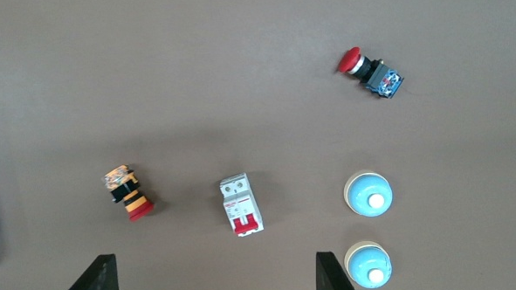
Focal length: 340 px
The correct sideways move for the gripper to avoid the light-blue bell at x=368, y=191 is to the left.
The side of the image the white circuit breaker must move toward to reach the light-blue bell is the right.
